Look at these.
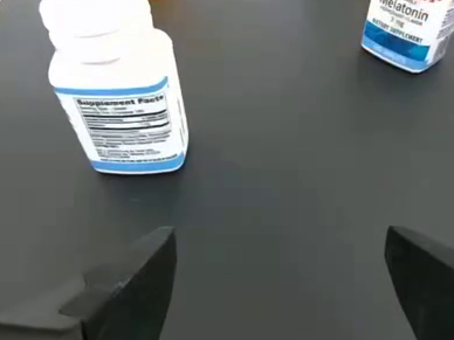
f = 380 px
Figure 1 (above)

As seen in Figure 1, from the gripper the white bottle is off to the left.
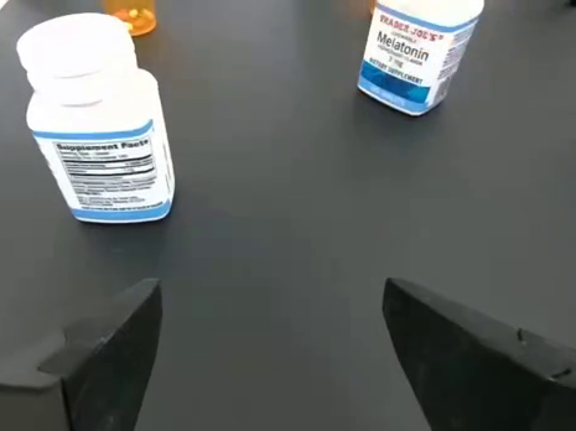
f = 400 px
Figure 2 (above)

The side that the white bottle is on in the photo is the left.
